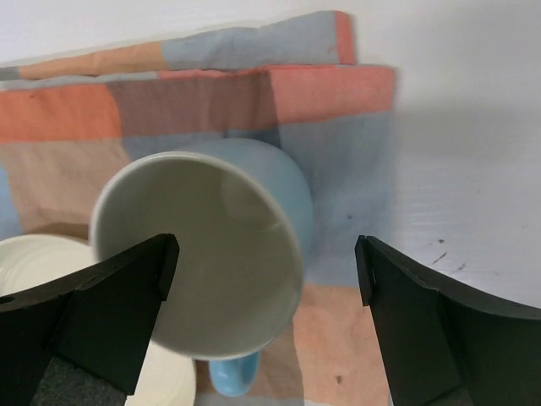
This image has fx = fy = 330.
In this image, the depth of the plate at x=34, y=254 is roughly 24.6cm.
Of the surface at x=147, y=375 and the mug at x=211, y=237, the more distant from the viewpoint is the surface at x=147, y=375.
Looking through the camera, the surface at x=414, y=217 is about 20.2cm away.
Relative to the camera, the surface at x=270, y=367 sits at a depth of 24.3cm.
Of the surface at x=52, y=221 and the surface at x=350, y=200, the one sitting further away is the surface at x=52, y=221.
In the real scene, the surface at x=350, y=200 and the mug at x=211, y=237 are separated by 8.4cm, point to point.
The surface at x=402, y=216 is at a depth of 20.3cm.
